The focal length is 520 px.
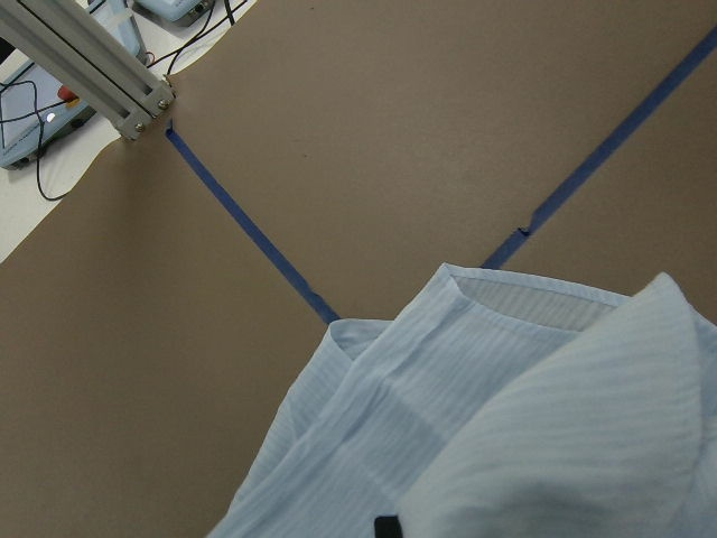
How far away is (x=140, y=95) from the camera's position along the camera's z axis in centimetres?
50.4

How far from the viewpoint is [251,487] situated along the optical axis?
1.052 feet

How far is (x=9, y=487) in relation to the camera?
1.363 feet

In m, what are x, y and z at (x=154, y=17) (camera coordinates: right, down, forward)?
(-0.333, -0.405, 0.838)

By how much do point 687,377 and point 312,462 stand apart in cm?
20.5

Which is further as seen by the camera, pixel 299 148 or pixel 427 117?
pixel 299 148

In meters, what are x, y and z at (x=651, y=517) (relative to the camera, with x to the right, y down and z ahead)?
(0.117, 0.100, 0.206)

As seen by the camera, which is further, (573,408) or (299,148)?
(299,148)

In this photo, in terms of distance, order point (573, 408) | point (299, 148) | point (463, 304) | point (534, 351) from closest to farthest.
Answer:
point (573, 408), point (534, 351), point (463, 304), point (299, 148)

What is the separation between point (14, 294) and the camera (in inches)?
20.44

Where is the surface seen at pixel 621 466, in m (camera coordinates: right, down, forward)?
(0.102, 0.078, 0.202)

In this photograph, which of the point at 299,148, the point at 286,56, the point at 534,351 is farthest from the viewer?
the point at 286,56

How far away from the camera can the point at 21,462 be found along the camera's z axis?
0.420 m

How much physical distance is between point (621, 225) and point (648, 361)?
10.2 cm

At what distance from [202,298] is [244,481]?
0.489 feet

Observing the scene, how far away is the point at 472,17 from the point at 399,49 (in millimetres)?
62

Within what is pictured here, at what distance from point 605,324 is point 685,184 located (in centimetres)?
10.5

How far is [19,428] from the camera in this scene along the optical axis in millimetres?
438

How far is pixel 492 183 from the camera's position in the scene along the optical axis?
0.344 meters

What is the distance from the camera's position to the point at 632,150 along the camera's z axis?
0.313 m

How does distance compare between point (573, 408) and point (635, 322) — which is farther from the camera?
point (635, 322)

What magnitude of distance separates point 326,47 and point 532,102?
0.206m

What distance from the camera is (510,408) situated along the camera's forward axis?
0.254m
